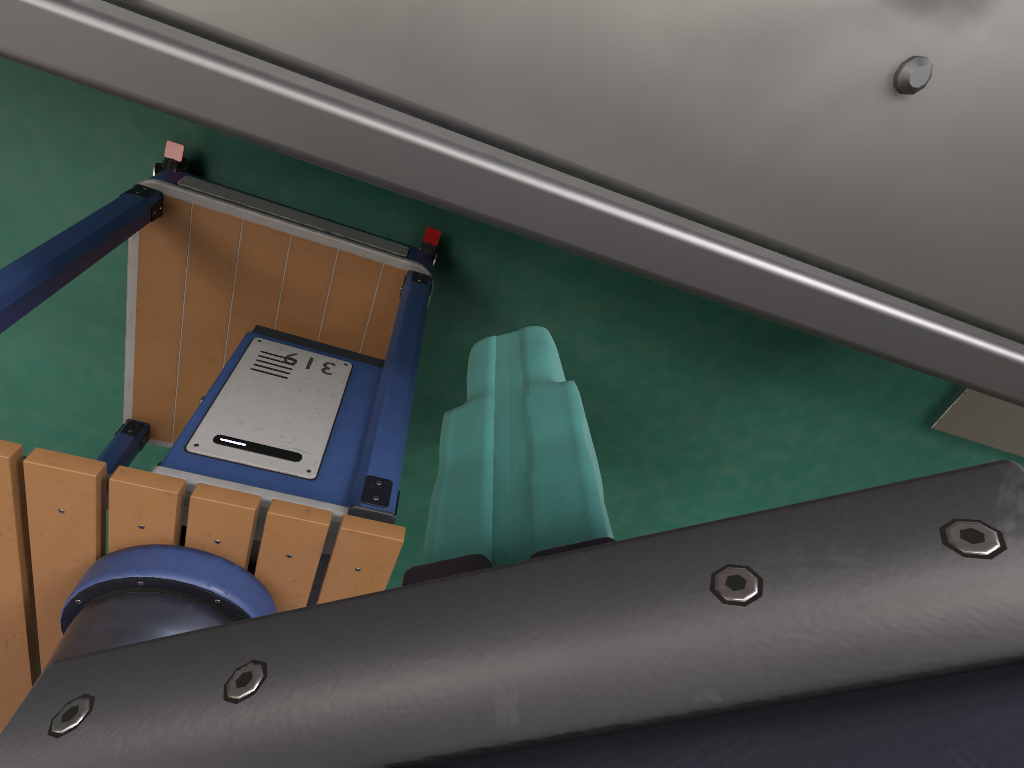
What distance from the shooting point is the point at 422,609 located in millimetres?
65

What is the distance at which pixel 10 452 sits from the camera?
0.540m

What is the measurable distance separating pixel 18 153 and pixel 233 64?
47.43 inches

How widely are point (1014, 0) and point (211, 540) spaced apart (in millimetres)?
744

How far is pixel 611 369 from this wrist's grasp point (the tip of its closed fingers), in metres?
1.384

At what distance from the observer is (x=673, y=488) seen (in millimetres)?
1751

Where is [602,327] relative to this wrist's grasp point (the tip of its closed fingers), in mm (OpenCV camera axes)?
(213, -130, 1295)

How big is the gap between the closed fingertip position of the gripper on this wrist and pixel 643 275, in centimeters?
27.2

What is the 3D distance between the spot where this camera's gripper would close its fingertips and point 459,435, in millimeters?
43

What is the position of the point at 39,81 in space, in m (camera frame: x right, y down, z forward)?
(-0.862, -0.552, 1.112)

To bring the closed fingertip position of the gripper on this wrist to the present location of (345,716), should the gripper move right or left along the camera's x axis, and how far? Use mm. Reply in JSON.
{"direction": "left", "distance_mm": 17}

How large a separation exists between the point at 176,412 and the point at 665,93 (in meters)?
1.290

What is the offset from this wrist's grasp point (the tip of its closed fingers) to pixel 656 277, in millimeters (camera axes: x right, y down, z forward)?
(94, -66, 249)

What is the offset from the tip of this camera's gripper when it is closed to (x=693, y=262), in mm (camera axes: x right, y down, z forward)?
(116, -74, 243)

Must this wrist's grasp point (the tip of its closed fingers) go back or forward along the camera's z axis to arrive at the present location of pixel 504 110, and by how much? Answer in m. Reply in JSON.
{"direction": "forward", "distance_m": 0.225}

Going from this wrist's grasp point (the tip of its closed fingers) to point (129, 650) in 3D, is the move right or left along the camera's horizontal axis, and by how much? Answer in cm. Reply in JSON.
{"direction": "left", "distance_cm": 4.7}

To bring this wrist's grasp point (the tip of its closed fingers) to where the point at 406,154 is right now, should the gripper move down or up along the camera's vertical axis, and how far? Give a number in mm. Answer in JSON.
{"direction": "up", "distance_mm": 128}

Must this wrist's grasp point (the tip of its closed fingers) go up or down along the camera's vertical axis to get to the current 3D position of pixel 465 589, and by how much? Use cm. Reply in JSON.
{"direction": "down", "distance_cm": 2.7}

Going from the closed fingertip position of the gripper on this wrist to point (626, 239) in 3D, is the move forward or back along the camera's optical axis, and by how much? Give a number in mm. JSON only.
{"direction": "forward", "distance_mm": 233}

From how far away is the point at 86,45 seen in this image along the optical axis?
0.314m
